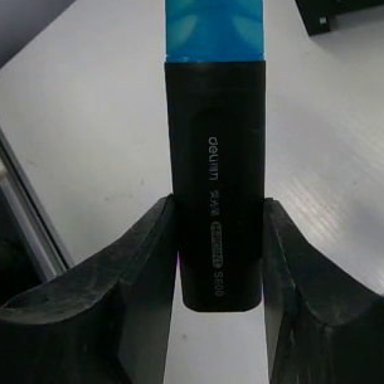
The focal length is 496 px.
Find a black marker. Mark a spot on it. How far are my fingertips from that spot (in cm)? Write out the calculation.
Where the fingertips would meet: at (219, 212), depth ≈ 14.9 cm
Black marker: at (216, 184), depth ≈ 13.6 cm
Forward = object depth - fingertip depth = 13.6 - 14.9 = -1.3 cm
Right of the fingertips ≈ 0.0 cm
Down from the fingertips ≈ -0.9 cm
Straight-line distance = sqrt(forward^2 + right^2 + down^2) = sqrt((-1.3)^2 + 0.0^2 + (-0.9)^2) = 1.6 cm
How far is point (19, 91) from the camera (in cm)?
55.2
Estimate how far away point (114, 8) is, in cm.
55.5
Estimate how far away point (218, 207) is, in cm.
13.7
